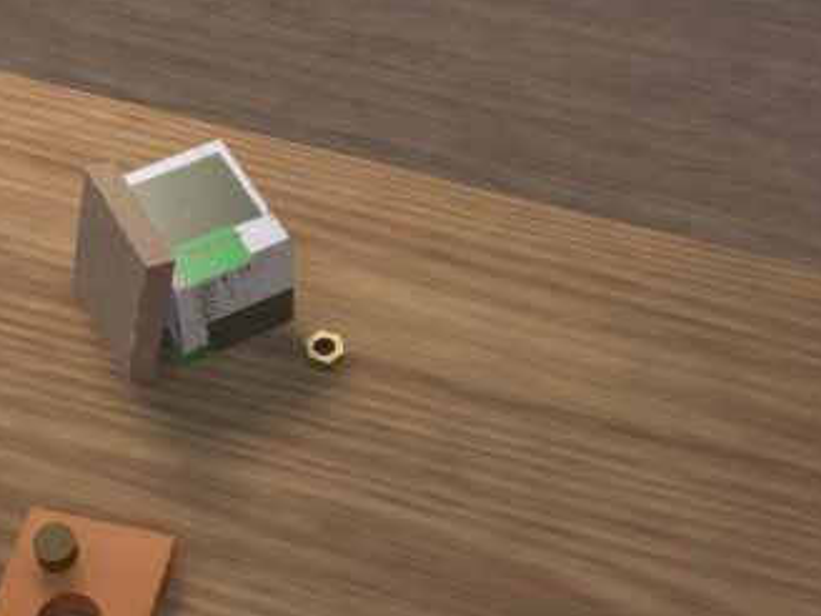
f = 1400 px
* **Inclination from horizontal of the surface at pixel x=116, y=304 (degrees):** 77
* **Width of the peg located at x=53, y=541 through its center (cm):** 1.7
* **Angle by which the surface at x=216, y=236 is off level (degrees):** 0
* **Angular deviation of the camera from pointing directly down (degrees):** 38
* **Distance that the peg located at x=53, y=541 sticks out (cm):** 1.0
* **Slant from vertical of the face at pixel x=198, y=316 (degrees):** 0
